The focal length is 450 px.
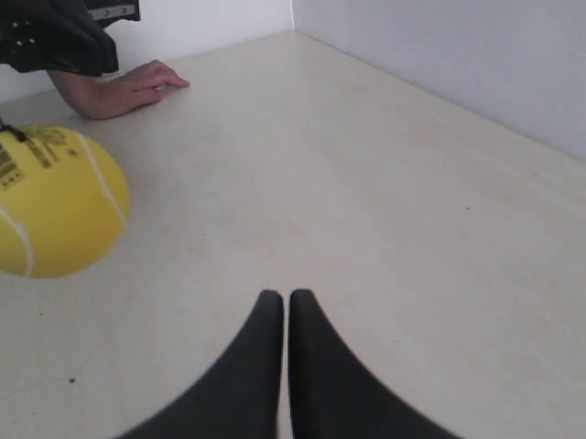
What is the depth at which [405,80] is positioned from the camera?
66.8 cm

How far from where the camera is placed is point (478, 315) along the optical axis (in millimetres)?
313

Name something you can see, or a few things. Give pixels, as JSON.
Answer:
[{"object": "ball", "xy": [50, 205]}]

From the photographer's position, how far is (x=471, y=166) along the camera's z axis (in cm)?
46.6

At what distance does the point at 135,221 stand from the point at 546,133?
0.431 metres

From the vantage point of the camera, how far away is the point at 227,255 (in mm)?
391

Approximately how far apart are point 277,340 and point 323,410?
2.6cm

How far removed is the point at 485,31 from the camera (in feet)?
1.632

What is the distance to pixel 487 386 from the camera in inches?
10.68

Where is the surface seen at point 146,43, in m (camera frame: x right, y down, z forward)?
(-0.266, -0.289, 0.837)

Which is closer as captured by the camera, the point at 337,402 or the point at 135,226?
the point at 337,402

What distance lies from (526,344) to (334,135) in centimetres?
32.8

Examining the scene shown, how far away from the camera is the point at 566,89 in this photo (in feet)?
1.424

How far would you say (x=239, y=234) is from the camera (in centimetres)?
41.3

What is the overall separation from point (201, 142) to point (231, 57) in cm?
35.0

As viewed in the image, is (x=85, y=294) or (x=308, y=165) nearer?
(x=85, y=294)

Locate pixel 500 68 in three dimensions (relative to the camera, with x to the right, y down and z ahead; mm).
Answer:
(228, -145, 498)
